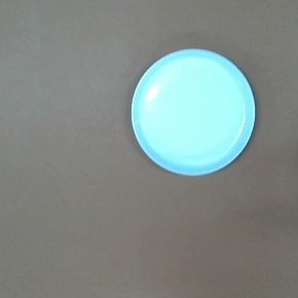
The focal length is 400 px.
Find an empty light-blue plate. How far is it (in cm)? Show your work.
Pixel: (193, 112)
Opposite edges: (193, 48), (193, 175)
Size in the image = 175 - 48 = 127 px
Physical size ≈ 18.9 cm
Distance from the camera = focal length × physical size / size in the image = 400 × 18.9 / 127 = 59.5 cm
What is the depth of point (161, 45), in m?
0.600
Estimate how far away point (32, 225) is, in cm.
65.4
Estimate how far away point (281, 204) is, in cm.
64.4
